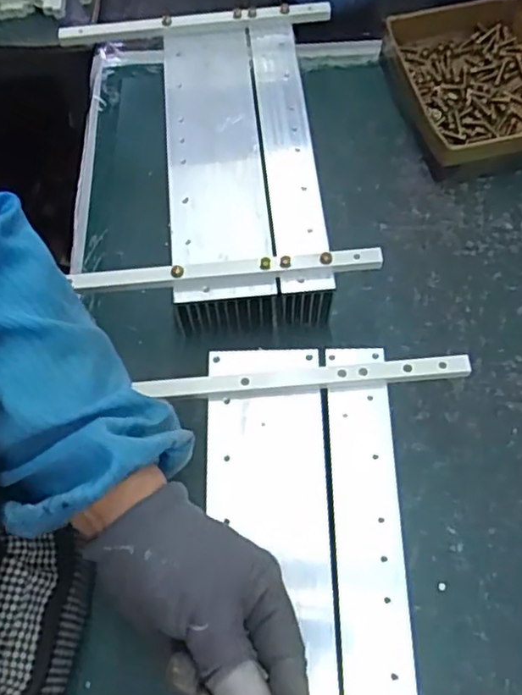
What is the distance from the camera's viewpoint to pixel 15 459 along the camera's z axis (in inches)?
12.21

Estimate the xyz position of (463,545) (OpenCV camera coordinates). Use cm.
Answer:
(13.8, 13.5, 44.6)

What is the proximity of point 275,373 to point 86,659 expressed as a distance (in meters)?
0.225

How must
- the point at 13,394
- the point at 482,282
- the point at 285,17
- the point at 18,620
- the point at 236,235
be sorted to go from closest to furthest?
the point at 13,394 < the point at 18,620 < the point at 236,235 < the point at 482,282 < the point at 285,17

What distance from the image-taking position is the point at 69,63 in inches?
27.44

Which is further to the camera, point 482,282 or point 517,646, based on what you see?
point 482,282

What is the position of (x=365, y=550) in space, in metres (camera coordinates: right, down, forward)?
(0.063, 0.124, 0.394)

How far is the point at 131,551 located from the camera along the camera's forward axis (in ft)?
1.004

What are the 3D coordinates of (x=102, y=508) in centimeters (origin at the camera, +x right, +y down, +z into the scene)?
(-8.0, 8.1, 31.9)

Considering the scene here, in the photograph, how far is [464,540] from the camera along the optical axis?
1.466 ft

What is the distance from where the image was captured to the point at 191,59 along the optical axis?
1.884 ft

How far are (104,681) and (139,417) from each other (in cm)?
20.4

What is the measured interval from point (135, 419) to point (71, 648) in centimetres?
20.2

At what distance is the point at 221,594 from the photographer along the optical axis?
11.89 inches

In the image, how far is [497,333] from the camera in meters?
0.516

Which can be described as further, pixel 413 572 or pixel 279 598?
pixel 413 572

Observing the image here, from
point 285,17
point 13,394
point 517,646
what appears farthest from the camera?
point 285,17

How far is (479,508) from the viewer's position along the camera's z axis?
0.454m

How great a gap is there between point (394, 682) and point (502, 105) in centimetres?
50.8

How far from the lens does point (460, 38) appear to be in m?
0.649

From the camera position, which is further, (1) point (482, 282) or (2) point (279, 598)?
(1) point (482, 282)

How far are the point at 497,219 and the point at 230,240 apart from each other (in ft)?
0.800

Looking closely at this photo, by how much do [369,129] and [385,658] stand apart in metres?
0.452
